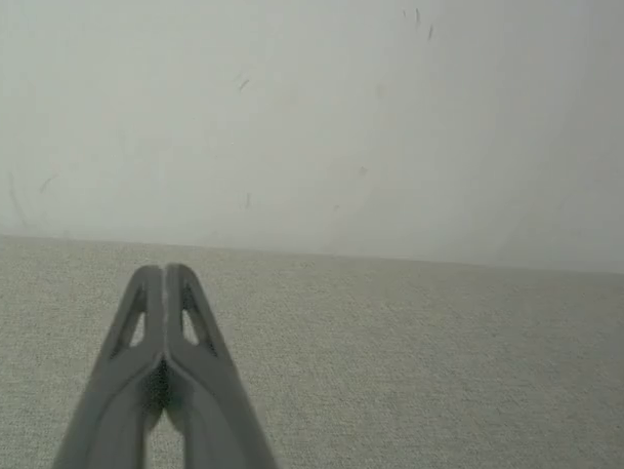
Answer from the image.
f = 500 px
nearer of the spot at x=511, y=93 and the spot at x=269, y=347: the spot at x=269, y=347
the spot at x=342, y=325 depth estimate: 37 centimetres
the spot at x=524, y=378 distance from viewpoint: 36 centimetres
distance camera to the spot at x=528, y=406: 33 centimetres
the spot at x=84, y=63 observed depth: 46 centimetres
